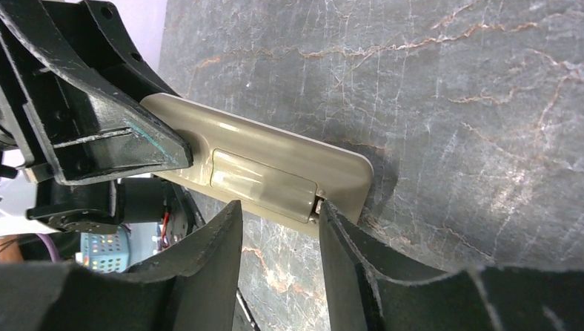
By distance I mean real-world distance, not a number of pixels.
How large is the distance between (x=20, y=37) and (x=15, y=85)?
34mm

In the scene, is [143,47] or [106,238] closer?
[143,47]

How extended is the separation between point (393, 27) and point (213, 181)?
4.59 inches

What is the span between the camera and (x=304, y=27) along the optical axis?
21.4 centimetres

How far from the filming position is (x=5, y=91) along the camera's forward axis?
0.543 feet

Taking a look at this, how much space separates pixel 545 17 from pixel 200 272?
131 millimetres

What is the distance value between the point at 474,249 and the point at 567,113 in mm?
54

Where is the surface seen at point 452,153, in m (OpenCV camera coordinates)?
(0.064, -0.005, 0.129)

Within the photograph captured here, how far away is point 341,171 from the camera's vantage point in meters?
0.147

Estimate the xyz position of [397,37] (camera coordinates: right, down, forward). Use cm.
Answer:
(5.0, -6.1, 15.4)

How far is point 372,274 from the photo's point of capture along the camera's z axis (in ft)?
0.217

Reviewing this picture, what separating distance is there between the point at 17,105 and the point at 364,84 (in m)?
0.188

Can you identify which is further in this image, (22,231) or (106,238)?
(106,238)

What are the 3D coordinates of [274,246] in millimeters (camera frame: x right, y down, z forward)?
(-13, 59, 234)

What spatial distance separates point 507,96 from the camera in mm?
114

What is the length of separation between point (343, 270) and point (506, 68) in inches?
3.66

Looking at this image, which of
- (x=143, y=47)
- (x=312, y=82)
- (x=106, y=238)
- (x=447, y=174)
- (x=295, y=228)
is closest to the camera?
(x=447, y=174)

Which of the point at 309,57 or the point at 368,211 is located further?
the point at 309,57

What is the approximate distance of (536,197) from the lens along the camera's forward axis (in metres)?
0.106

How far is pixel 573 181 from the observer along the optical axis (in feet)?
0.324

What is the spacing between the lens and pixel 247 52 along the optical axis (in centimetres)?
28.2

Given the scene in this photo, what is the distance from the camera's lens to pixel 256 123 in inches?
6.34

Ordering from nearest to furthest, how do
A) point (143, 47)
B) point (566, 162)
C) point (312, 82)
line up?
point (566, 162), point (312, 82), point (143, 47)
